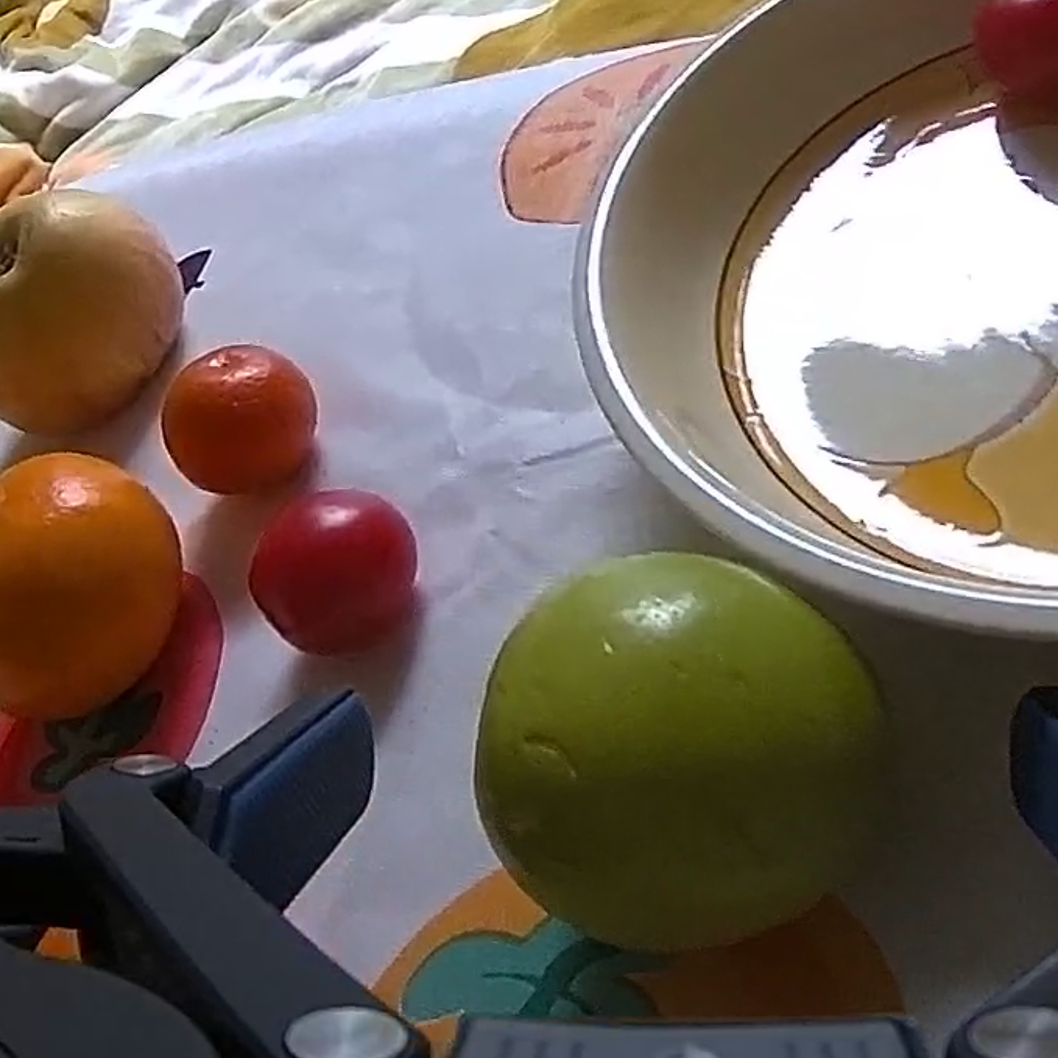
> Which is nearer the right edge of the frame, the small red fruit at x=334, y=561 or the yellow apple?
The small red fruit
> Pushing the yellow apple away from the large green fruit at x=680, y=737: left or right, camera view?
Left
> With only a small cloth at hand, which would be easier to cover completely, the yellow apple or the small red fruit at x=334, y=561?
The small red fruit
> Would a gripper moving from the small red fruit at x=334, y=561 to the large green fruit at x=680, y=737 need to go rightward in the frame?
Yes
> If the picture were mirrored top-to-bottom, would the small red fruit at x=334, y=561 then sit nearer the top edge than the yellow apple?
Yes
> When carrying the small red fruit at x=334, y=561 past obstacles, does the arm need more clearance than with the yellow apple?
No
